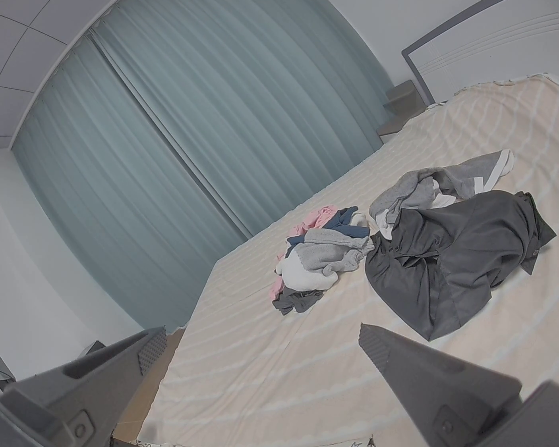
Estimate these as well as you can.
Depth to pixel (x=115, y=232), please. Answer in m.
1.52
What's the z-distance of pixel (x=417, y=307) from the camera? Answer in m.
0.32
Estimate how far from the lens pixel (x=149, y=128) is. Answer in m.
1.33
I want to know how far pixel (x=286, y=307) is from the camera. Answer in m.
0.56
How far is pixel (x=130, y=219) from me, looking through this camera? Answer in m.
1.51
